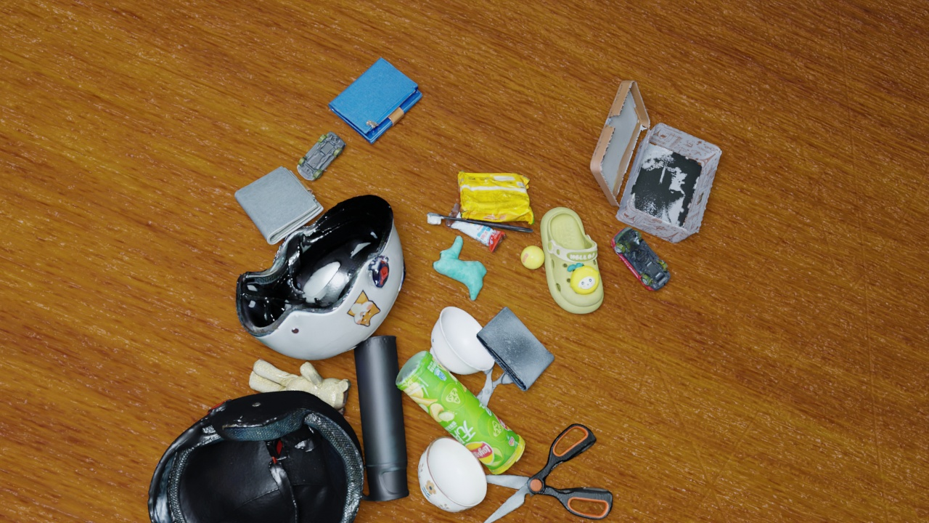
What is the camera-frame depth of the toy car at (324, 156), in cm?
111.7
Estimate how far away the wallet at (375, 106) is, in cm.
115.3
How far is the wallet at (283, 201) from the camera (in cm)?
107.0
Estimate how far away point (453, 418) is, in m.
0.98
